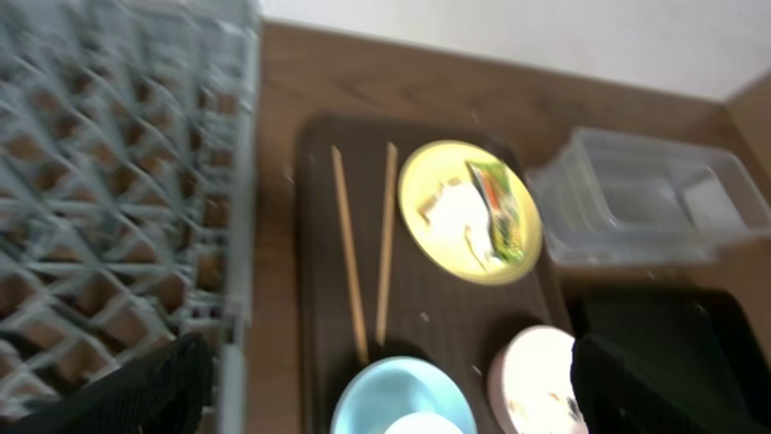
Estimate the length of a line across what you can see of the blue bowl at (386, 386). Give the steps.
Actual size ≈ 10.1 cm
Opposite edges: (342, 395), (463, 395)
Size in the image = 463 - 342 = 121 px
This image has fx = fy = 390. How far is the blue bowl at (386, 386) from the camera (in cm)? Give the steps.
Depth = focal length · actual size / size in the image = 390 · 10.1 / 121 = 32.6 cm
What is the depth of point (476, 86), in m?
0.61
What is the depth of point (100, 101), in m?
0.38
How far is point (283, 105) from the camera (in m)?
0.47
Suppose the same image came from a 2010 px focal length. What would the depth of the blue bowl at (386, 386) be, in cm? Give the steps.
Depth = focal length · actual size / size in the image = 2010 · 10.1 / 121 = 167.8 cm
